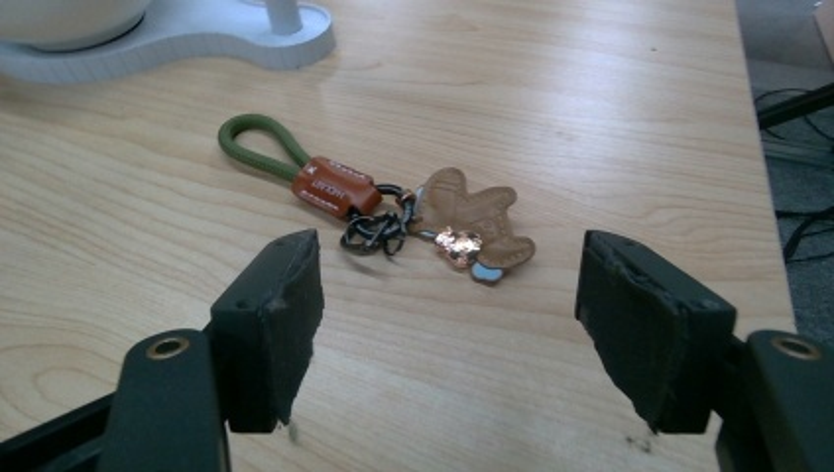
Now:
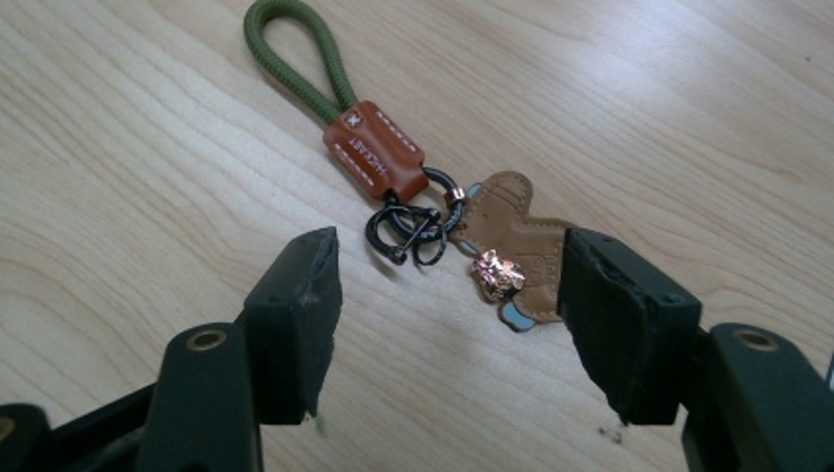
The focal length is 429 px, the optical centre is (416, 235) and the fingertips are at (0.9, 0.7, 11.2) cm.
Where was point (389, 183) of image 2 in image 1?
[350, 202]
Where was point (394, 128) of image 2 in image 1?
[345, 169]
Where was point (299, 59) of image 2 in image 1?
[264, 150]
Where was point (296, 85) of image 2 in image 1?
[262, 163]
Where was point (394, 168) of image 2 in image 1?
[351, 192]
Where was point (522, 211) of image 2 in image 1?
[462, 193]
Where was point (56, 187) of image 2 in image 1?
[85, 283]
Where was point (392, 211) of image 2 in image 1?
[356, 223]
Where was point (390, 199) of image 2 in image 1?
[353, 215]
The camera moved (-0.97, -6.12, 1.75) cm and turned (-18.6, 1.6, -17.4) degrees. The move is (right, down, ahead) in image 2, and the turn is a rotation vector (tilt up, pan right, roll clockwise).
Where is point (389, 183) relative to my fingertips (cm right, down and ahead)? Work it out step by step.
In image 1: (350, 202)
Lens distortion: small
Without the rotation = (350, 202) rotated by (18.6, -1.6, 17.4) degrees = (368, 32)
Shift in y = 32 − 183 = -151 px
Pixels from centre = 32 − 235 = -203 px
Depth = (focal length × move down − pixels from centre × move ahead) / shift = (429 × (-6.12) − (-203) × 1.75) / (-151) = (-2625.48 − (-355.25)) / (-151) = -2270.23 / (-151) = 15.0 cm
Right of the camera = (x − centre x) × depth / focal length = (389 − 416) × 15.0 / 429 = -0.9 cm
Down from the camera = (y − centre y) × depth / focal length = (183 − 235) × 15.0 / 429 = -1.8 cm
Offset = (right, down, depth) − fingertips = (-0.9, -1.8, 15.0) − (0.9, 0.7, 11.2) = (-1.8, -2.5, 3.8) cm
If I closed now, would that point be between the fingertips? no
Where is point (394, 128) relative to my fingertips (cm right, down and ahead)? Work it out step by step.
In image 1: (345, 169)
Lens distortion: small
Without the rotation = (345, 169) rotated by (18.6, -1.6, 17.4) degrees = (372, -9)
Shift in y = -9 − 128 = -137 px
Pixels from centre = -9 − 235 = -244 px
Depth = (focal length × move down − pixels from centre × move ahead) / shift = (429 × (-6.12) − (-244) × 1.75) / (-137) = (-2625.48 − (-427)) / (-137) = -2198.48 / (-137) = 16.0 cm
Right of the camera = (x − centre x) × depth / focal length = (394 − 416) × 16.0 / 429 = -0.8 cm
Down from the camera = (y − centre y) × depth / focal length = (128 − 235) × 16.0 / 429 = -4.0 cm
Offset = (right, down, depth) − fingertips = (-0.8, -4.0, 16.0) − (0.9, 0.7, 11.2) = (-1.7, -4.7, 4.8) cm
If I closed now, would that point be between the fingertips? no
